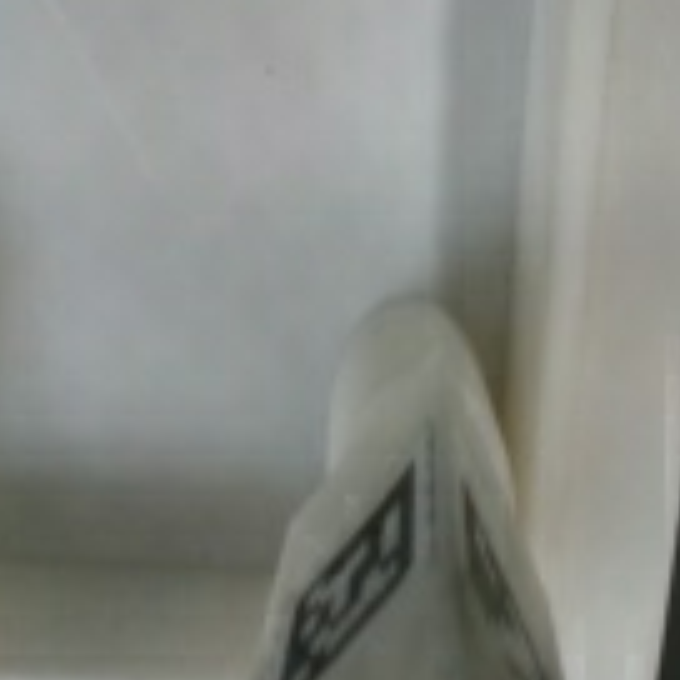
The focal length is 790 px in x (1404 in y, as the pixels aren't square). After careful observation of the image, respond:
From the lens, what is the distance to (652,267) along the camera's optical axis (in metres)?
0.130

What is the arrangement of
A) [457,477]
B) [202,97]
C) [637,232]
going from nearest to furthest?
[457,477] → [637,232] → [202,97]

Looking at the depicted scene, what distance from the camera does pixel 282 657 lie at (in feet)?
0.296

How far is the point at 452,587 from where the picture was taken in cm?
7.8

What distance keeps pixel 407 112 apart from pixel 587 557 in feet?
0.188

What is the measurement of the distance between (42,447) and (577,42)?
109 millimetres

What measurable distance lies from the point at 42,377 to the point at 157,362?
0.022 metres

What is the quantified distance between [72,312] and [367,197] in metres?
0.058

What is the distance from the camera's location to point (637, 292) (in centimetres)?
13.0

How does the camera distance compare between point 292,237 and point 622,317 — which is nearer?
point 622,317

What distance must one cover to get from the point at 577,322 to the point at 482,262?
0.092ft

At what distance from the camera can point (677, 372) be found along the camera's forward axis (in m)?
0.133

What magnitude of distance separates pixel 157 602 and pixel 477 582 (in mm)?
90

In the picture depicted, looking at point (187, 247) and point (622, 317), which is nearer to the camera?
point (622, 317)

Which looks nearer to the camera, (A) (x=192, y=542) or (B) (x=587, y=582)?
(B) (x=587, y=582)

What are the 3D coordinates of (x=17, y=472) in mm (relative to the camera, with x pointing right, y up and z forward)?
(-64, -15, 161)

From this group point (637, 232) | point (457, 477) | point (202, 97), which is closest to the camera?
point (457, 477)

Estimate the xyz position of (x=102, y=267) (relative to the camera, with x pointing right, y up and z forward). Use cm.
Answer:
(-4.5, 0.8, 15.4)

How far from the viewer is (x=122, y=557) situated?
165 millimetres

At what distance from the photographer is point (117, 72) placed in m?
0.148

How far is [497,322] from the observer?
0.517 ft

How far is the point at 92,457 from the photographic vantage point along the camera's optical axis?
16.1cm

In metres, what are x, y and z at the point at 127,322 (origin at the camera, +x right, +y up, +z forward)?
(-0.041, 0.002, 0.156)
